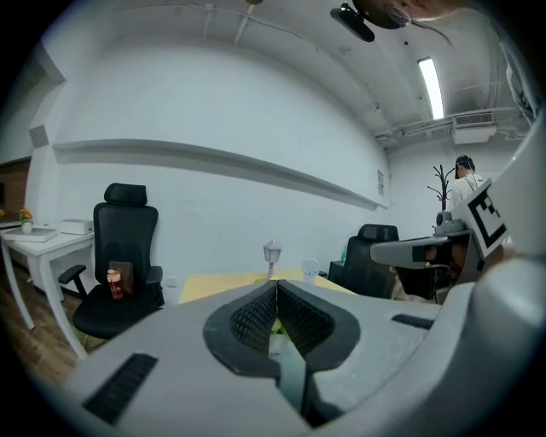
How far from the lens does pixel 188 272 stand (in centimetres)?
94.7

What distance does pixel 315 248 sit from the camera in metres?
1.653

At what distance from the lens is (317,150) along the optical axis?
55.81 inches

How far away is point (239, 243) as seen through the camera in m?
1.164

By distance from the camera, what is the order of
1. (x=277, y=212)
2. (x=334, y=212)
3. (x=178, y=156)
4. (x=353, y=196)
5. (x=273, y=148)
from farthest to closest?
(x=353, y=196) → (x=334, y=212) → (x=277, y=212) → (x=273, y=148) → (x=178, y=156)

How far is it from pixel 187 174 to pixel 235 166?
0.425 m

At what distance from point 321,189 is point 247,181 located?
3.283 ft

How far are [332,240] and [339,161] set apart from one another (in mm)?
1145

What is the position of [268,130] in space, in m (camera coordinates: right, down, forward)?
(-0.070, -0.834, 1.099)

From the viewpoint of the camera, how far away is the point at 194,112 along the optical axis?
2.544 feet

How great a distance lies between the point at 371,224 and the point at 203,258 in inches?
61.23

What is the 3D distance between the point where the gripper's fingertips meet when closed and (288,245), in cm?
136.2

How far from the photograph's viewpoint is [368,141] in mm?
2234

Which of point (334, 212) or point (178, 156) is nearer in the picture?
point (178, 156)

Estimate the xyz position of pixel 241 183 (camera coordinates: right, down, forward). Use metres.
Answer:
(-0.319, -0.316, 1.151)

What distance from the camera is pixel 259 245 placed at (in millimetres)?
1266

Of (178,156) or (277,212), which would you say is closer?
(178,156)

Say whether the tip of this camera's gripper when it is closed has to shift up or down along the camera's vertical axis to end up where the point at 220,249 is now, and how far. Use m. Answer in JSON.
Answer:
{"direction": "down", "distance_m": 0.237}

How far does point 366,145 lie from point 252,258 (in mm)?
2962

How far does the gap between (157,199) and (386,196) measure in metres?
4.223

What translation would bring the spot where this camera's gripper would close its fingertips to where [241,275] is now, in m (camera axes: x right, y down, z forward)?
(-0.167, 0.221, 0.457)

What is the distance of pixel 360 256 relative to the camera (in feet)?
3.293

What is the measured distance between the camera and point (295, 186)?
145.4 centimetres

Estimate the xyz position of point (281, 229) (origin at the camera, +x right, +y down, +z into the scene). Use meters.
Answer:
(0.069, 0.130, 1.383)

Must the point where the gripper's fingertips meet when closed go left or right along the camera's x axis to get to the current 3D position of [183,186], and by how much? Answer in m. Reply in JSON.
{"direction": "left", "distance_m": 0.760}

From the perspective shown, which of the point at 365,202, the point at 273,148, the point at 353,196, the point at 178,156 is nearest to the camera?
the point at 178,156

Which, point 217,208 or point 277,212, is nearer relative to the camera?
point 217,208
